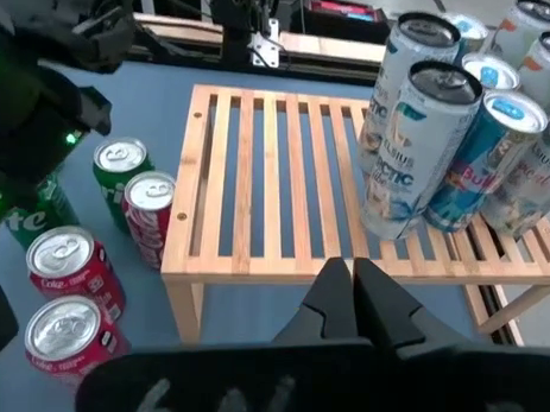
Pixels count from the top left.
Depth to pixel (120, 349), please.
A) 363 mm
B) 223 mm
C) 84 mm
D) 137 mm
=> A
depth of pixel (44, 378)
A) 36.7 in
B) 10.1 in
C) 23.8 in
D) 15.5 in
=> D
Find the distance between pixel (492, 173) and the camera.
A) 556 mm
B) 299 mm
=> B
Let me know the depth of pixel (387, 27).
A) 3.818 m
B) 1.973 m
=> B
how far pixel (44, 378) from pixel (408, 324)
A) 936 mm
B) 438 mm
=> B
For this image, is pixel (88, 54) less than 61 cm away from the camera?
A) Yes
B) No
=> A
